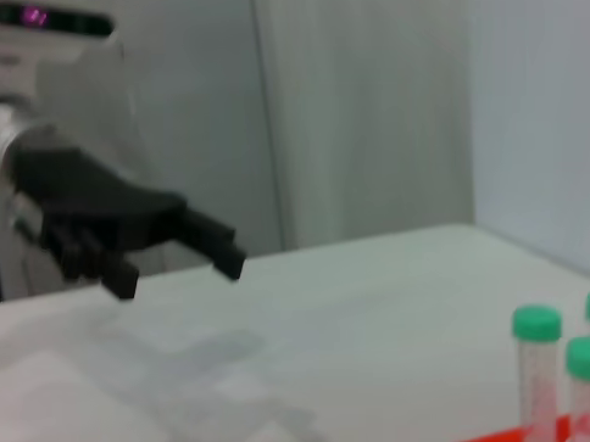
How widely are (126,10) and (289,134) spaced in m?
0.576

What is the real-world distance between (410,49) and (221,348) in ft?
2.612

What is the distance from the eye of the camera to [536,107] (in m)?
0.770

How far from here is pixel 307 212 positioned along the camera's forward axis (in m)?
1.984

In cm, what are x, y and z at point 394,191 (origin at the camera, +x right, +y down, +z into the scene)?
(19.1, -5.7, 141.7)

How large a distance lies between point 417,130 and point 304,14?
1.983 ft

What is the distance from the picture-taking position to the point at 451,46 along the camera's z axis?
3.724 ft

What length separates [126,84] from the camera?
2.145 meters

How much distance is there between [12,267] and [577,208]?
1679 millimetres

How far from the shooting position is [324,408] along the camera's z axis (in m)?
0.518

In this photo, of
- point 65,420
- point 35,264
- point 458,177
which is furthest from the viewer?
point 35,264

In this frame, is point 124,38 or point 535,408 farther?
point 124,38

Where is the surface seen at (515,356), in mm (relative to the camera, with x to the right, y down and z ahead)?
(173, 106, 573)

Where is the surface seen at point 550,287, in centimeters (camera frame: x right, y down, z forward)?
(24.7, 6.5, 70.8)

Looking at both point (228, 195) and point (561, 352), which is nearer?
point (561, 352)

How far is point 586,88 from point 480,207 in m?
0.256

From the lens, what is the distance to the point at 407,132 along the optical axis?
131.9 cm

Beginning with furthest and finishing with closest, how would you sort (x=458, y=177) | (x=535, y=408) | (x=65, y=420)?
(x=458, y=177) → (x=65, y=420) → (x=535, y=408)

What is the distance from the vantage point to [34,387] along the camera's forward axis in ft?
1.909

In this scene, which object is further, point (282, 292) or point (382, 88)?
point (382, 88)

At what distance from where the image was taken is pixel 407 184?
4.443 ft

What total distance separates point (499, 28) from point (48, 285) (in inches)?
62.82

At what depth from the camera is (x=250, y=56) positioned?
2192 millimetres
